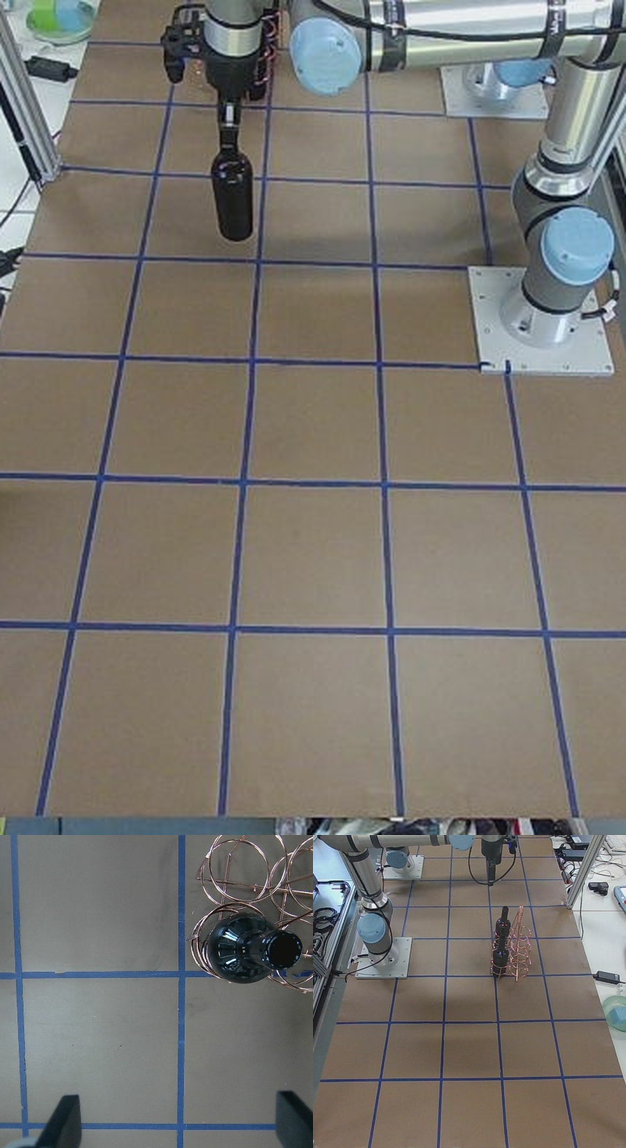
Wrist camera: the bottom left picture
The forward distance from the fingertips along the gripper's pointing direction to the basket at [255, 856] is 32.9cm.
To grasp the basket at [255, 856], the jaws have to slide right.
